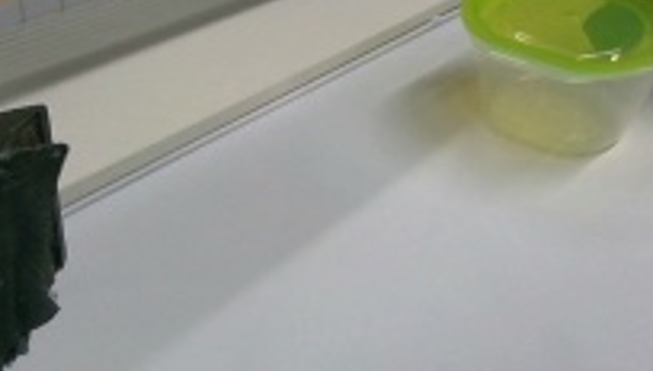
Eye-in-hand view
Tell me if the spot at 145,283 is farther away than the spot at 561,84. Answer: No.
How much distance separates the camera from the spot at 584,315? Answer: ~257mm.
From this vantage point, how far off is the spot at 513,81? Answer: ~321mm.
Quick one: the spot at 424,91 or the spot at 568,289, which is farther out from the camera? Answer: The spot at 424,91.
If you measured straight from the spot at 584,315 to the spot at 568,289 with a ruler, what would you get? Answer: ~13mm.
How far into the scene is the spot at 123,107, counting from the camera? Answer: ~334mm.
